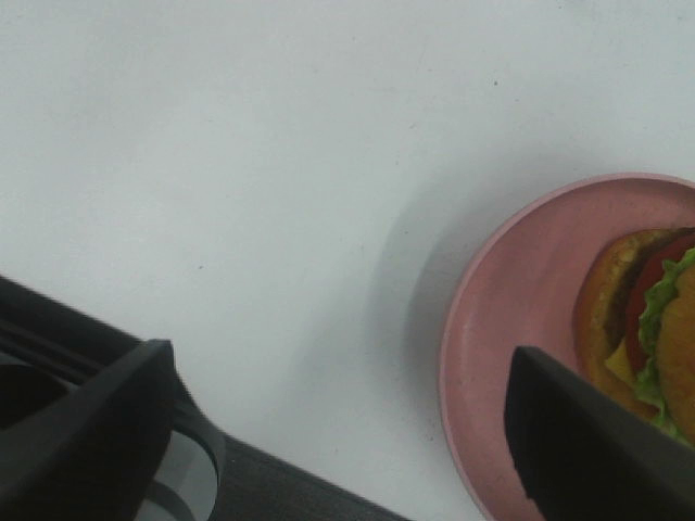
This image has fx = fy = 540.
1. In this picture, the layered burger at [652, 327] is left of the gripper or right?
Right
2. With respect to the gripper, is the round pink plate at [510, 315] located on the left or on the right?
Right
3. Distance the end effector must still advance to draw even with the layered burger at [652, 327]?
About 8.9 cm
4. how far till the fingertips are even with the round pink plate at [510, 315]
About 14.5 cm
